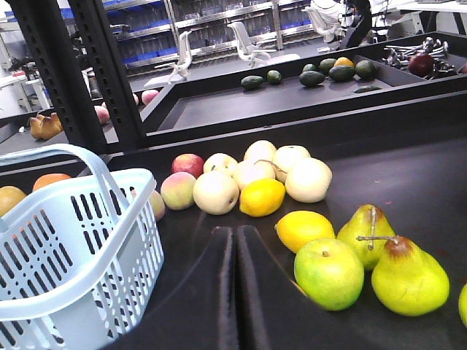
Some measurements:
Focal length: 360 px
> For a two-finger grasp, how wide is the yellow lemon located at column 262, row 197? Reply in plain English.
Around 8.0 centimeters, I'd say.
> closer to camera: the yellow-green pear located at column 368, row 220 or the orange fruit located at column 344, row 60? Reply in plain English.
The yellow-green pear is in front.
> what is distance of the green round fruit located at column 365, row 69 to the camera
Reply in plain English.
It's 131.0 centimeters away.
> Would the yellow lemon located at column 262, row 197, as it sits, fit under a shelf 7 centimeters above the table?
Yes.
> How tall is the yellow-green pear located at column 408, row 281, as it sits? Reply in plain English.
It's 8.9 centimeters tall.
